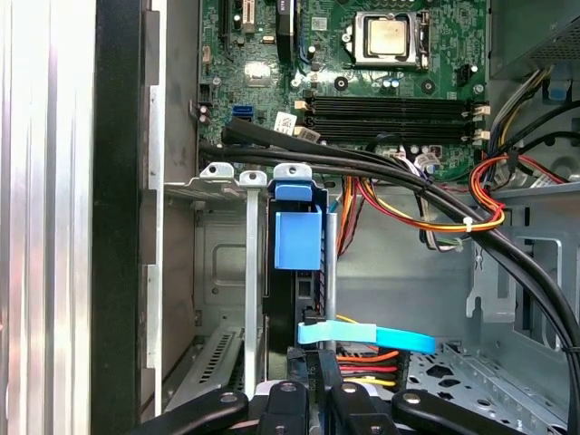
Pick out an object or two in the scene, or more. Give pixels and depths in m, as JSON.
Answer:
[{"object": "blue data lead", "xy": [362, 336], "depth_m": 0.159}]

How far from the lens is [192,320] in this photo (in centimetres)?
29.3

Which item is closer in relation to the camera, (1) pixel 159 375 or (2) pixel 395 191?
(1) pixel 159 375

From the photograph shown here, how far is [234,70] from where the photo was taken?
11.84 inches

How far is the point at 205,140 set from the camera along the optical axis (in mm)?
292

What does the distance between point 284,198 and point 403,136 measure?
0.585 ft

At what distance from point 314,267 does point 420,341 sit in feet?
0.196

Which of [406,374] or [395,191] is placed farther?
[395,191]

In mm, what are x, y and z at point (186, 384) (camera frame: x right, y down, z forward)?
(-59, 93, 204)

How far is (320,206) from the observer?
17.2 cm

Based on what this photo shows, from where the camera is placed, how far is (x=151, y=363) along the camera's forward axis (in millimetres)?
151

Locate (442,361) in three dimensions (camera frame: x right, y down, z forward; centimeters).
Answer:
(12.6, 11.5, 29.3)

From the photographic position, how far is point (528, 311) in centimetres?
31.0

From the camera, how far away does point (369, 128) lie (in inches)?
11.69

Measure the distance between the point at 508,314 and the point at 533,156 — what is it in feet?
0.485

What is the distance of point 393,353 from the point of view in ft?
0.556

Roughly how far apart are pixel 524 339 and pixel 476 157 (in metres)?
0.148

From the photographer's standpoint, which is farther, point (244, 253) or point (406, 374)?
point (244, 253)
